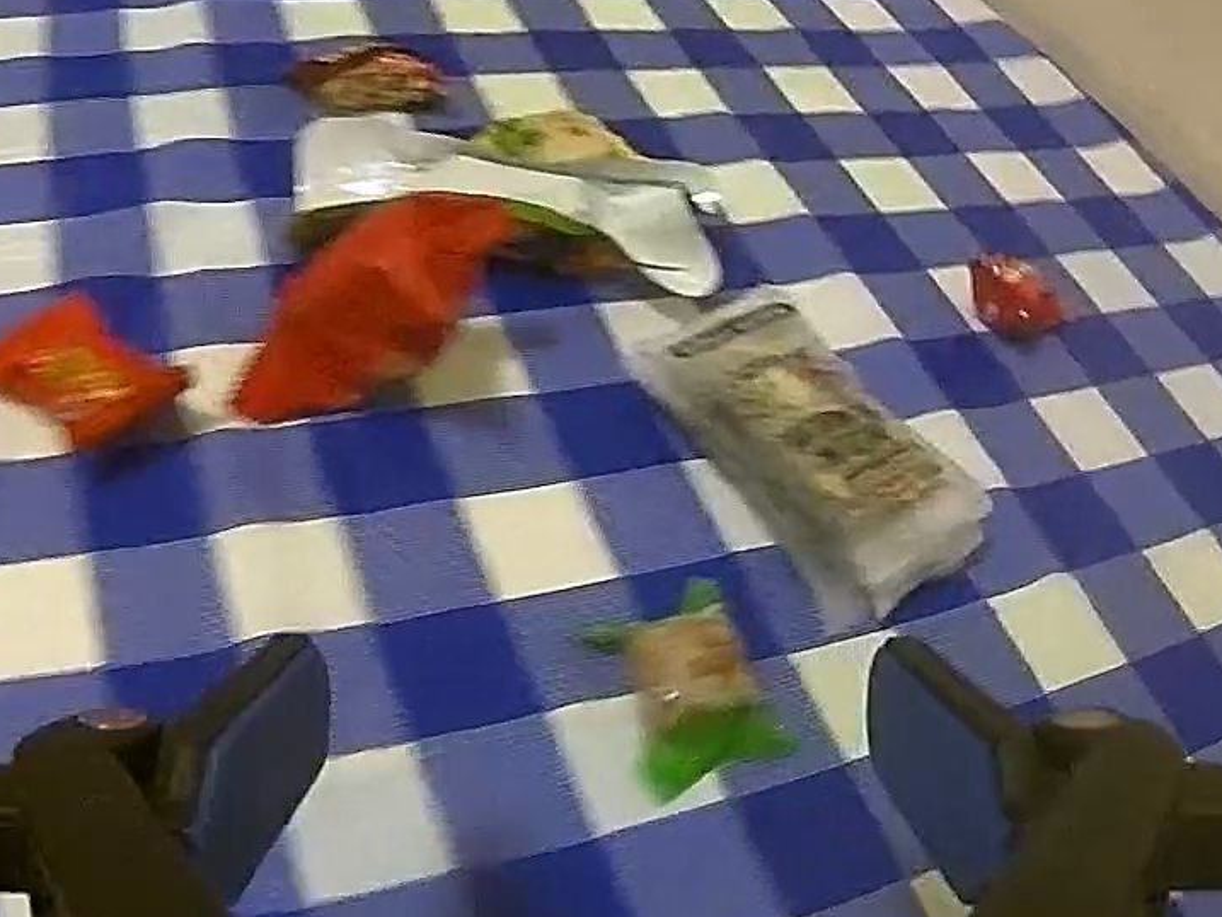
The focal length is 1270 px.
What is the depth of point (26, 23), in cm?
38.4
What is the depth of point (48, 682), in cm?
22.2
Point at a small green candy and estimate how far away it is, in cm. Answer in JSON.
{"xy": [687, 680], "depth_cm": 23.9}
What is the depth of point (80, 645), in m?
0.231
